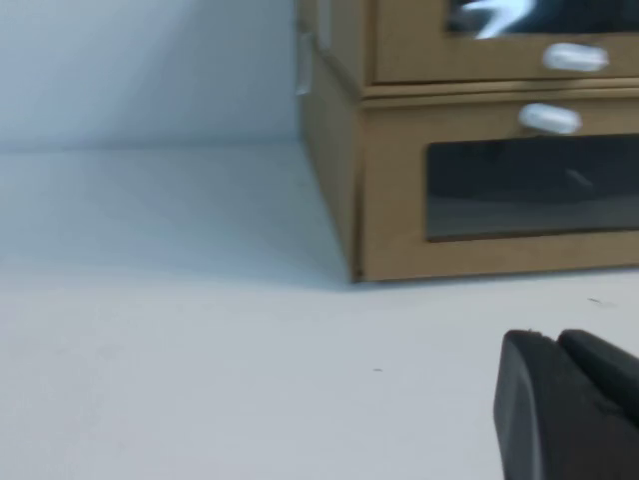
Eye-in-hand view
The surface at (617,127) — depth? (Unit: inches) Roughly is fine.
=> around 16 in
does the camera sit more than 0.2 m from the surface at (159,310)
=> yep
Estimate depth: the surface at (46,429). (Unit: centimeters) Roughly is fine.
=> around 33 cm
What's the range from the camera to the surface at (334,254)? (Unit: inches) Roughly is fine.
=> around 19 in
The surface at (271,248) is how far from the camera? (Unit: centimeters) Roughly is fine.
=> around 50 cm
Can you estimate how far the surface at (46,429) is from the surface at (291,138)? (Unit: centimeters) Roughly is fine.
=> around 48 cm
